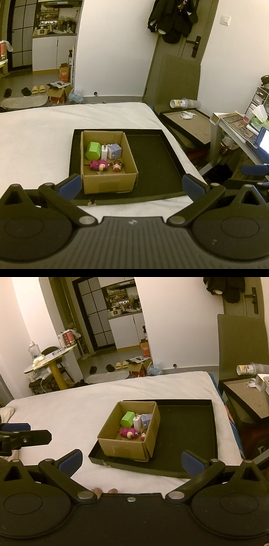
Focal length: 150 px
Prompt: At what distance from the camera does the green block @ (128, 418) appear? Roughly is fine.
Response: 22 in

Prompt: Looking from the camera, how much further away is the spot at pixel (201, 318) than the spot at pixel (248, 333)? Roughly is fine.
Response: 26 in

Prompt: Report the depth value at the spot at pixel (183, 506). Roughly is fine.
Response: 2 in

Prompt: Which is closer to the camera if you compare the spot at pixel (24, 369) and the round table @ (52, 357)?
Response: the round table @ (52, 357)

